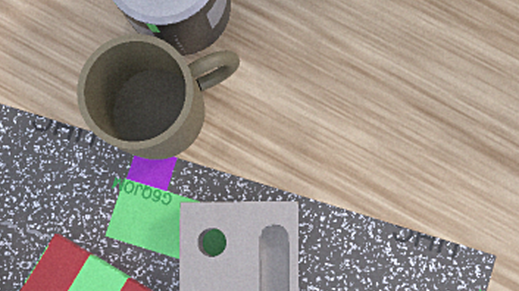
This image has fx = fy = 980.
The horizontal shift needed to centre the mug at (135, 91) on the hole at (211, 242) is 10 centimeters.
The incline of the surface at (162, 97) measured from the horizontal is 0°.
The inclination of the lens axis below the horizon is 84°.
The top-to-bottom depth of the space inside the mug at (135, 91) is 9 centimeters.
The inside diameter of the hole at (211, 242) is 2 centimeters.
